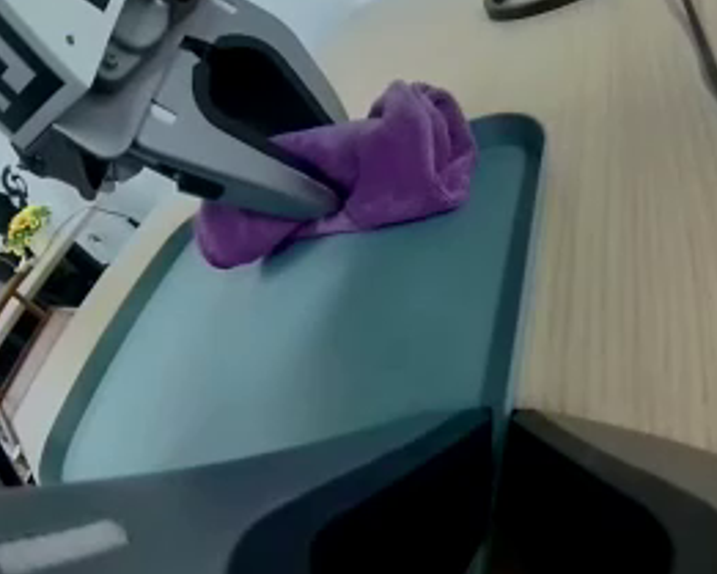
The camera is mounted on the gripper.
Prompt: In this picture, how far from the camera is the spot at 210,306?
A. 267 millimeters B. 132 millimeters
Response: A.

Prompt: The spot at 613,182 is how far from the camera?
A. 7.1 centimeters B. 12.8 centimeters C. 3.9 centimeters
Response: B.

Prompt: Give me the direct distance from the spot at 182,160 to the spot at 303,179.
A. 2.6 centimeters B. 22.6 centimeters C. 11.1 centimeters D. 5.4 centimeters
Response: D.

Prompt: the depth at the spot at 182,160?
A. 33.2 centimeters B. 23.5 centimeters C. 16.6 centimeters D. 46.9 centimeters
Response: C.

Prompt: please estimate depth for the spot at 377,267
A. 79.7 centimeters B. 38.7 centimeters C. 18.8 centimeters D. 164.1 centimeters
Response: C.

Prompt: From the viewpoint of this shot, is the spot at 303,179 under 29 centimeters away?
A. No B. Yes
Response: B.

